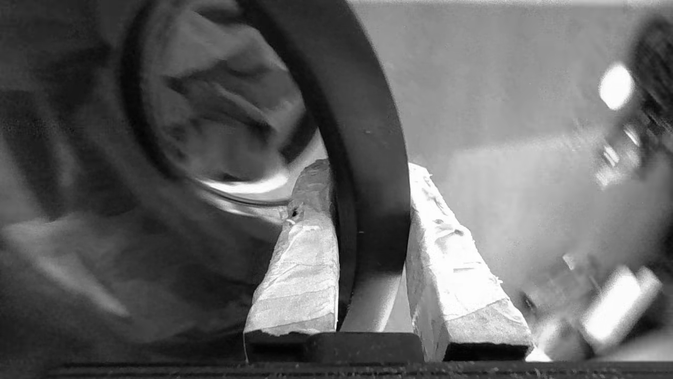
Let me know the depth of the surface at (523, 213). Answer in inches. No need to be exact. Approximately 47 in
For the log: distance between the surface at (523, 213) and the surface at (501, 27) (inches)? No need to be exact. Approximately 25 in
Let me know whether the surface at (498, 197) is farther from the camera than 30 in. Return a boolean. True
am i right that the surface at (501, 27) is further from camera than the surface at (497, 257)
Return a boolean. False
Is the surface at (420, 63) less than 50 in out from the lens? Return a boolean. True
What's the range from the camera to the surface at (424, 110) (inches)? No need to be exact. Approximately 35 in
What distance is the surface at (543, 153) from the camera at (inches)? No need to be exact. Approximately 44 in
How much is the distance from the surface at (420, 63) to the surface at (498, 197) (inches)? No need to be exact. Approximately 22 in
